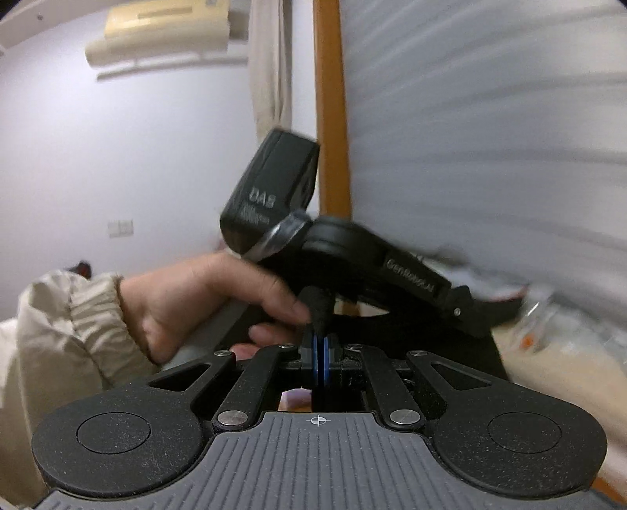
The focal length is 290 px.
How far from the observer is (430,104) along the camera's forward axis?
55.2 cm

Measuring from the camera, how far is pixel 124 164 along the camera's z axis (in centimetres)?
134.4

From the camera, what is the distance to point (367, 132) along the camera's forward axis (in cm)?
82.4

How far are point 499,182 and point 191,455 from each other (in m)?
0.54

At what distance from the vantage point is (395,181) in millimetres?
729

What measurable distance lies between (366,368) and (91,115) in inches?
79.10

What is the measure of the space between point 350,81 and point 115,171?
136.7 cm

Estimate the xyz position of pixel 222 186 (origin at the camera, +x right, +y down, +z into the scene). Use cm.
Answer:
(-53.4, -41.0, 152.9)

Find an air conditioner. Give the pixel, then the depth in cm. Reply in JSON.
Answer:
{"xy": [156, 35], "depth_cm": 106.9}

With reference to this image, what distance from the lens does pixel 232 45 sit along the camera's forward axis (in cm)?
135.7

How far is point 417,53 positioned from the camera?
0.54 metres

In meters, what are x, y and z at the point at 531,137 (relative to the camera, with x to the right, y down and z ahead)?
(0.332, -0.192, 0.338)

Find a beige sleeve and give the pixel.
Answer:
[58,321]

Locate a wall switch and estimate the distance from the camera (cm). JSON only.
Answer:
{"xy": [120, 227], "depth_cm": 139.5}

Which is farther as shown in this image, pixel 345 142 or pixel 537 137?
pixel 345 142

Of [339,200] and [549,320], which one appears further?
[339,200]

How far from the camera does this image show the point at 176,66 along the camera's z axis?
4.321ft

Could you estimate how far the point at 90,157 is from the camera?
126.0 cm

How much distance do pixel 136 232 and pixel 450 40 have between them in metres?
1.67

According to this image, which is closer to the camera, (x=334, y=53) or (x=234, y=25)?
(x=334, y=53)
